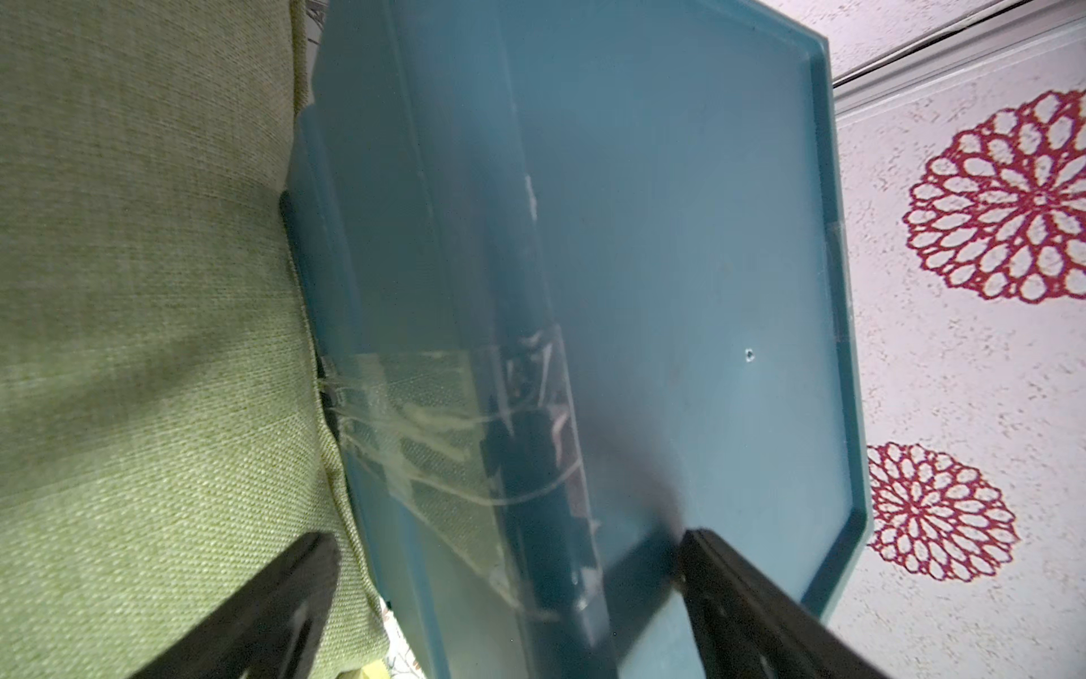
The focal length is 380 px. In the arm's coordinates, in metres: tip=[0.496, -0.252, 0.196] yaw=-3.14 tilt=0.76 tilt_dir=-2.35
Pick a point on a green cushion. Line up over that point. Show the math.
Green cushion: at (171, 470)
Where the gripper would land: (517, 551)
Offset right in the picture ~ -0.077 m
Offset up in the picture ~ 0.012 m
Picture right, in the arm's axes = (cos(yaw), sin(yaw)) = (cos(-3.14), sin(-3.14)) = (-1.000, -0.002)
Picture up, in the arm's axes = (-sin(yaw), cos(yaw)) = (0.002, -1.000)
Move = offset right * picture right + offset up * picture up = -0.077 * (-1.000, -0.002) + 0.012 * (0.002, -1.000) = (0.077, -0.012) m
Goal = tip + move = (0.496, -0.252) + (0.077, -0.012) = (0.573, -0.264) m
Distance to move = sqrt(0.077**2 + (-0.012)**2) = 0.078 m
Lined up before the move (within 0.02 m)? 0.078 >= 0.02, so no
